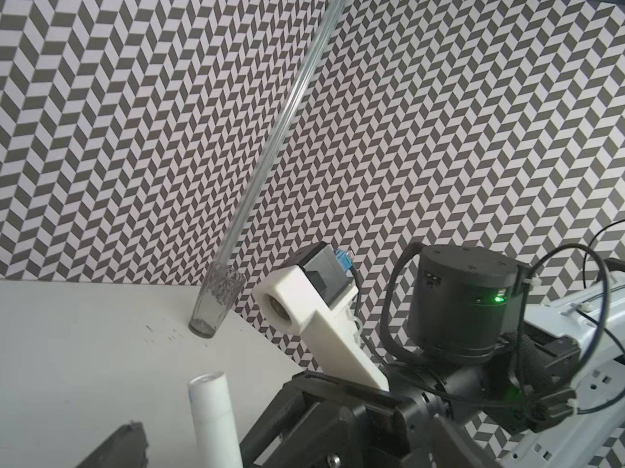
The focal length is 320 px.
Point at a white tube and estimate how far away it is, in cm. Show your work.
Position in the image: (210, 396)
Endpoints: (197, 446), (238, 439)
Span in the image = sqrt((238 - 197)^2 + (446 - 439)^2) = 42 px
Actual span: about 1.9 cm
Distance from the camera = focal length * actual span / span in the image = 320 * 1.9 / 42 = 14.5 cm
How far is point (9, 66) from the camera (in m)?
0.44
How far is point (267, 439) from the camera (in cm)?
18.6
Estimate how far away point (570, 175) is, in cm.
61.1
